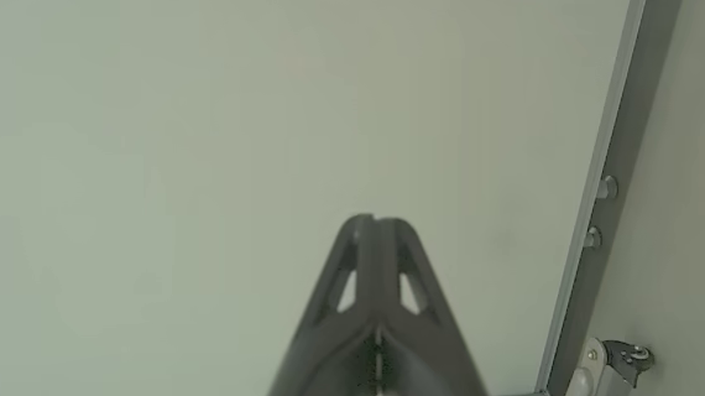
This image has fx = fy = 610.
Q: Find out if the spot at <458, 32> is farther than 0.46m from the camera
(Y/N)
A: Y
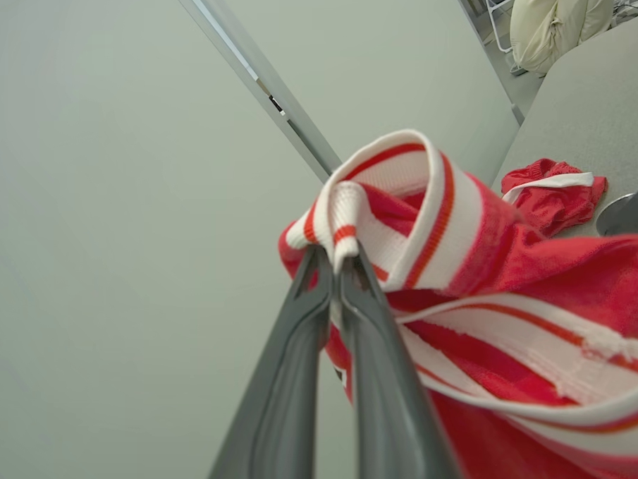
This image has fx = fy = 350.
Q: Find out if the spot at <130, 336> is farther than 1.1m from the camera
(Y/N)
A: N
